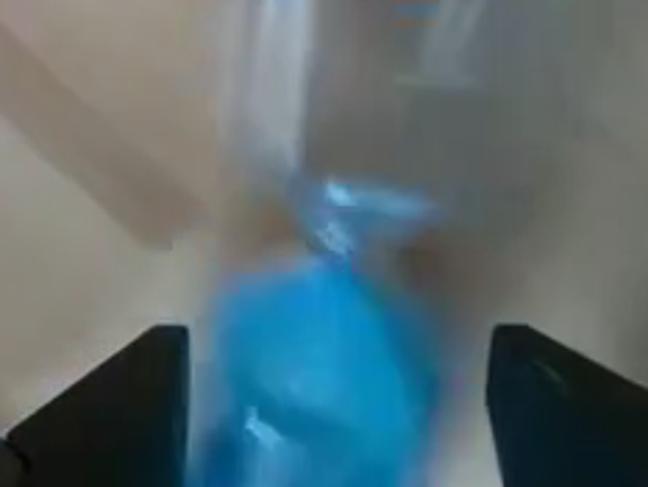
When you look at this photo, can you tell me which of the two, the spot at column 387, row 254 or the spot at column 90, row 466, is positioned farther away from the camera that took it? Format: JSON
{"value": "spot at column 387, row 254"}

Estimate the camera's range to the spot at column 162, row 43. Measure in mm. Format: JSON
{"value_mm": 118}

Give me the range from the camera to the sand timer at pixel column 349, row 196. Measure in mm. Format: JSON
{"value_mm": 123}

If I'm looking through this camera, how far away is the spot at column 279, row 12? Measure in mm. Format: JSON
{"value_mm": 114}

